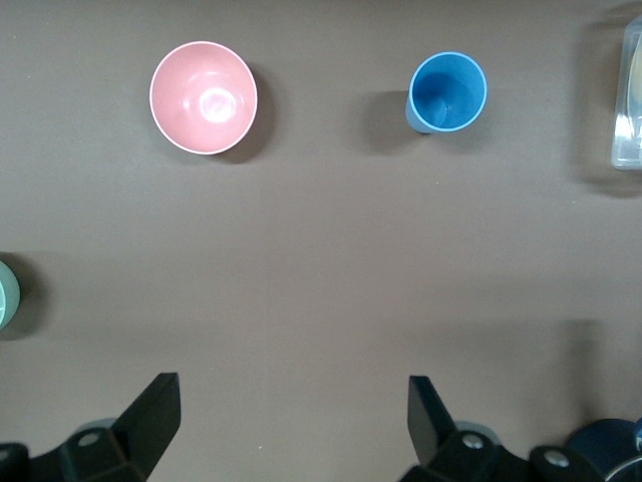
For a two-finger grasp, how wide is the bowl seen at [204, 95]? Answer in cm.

Looks like 13.4 centimetres.

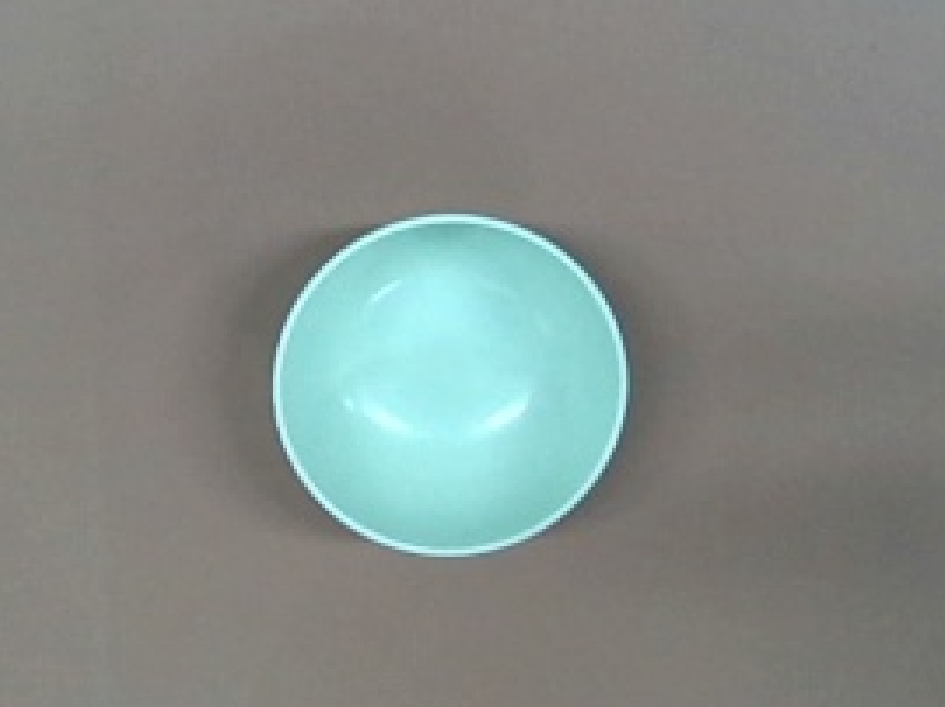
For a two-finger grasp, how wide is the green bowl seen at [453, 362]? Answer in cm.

Looks like 13.7 centimetres.

